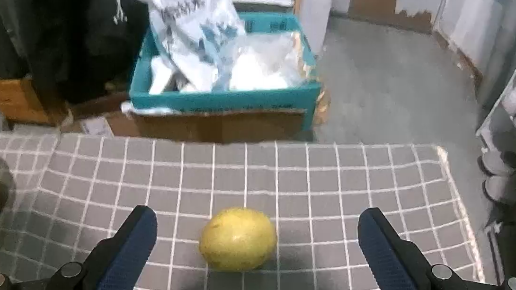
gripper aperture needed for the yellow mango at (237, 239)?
roughly 3.1 in
